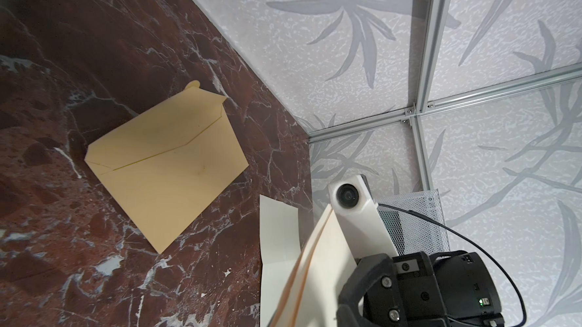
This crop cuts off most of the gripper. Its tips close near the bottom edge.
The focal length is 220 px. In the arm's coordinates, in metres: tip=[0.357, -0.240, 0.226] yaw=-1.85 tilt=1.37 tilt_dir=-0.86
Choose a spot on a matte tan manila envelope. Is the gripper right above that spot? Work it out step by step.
Matte tan manila envelope: at (169, 160)
Where the gripper would land: (41, 318)
Offset right in the image ~ 0.045 m
Offset up in the image ~ 0.164 m
Image right, in the arm's axes = (cos(yaw), sin(yaw)) = (cos(-1.85), sin(-1.85)) = (-0.276, -0.961)
Image up, in the arm's axes = (-sin(yaw), cos(yaw)) = (0.961, -0.276)
Move = offset right * image right + offset up * image up = 0.045 * (-0.276, -0.961) + 0.164 * (0.961, -0.276) = (0.145, -0.089) m
Goal = tip + move = (0.357, -0.240) + (0.145, -0.089) = (0.502, -0.329) m
Length of the move = sqrt(0.145**2 + (-0.089)**2) = 0.170 m
Lined up (within 0.02 m)? 0.170 >= 0.02, so no
